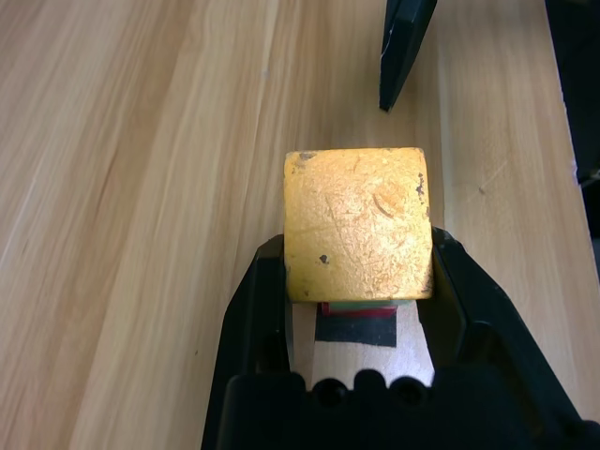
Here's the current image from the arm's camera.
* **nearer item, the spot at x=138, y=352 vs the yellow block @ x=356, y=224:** the yellow block @ x=356, y=224
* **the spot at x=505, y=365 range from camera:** 7.2 cm
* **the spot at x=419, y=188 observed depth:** 10.2 cm
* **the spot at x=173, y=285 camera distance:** 24.5 cm
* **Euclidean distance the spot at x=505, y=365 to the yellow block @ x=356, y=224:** 4.8 cm
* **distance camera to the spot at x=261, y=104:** 29.5 cm
